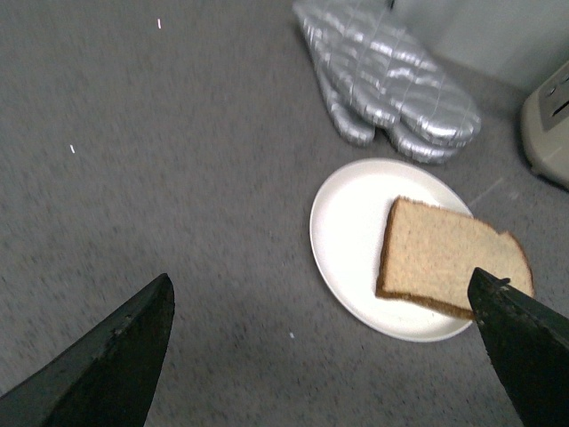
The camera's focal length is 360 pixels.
left/right shift for the bread	Right 14.1 centimetres.
jaw tips to the bread forward along the tool axis	19.0 centimetres.
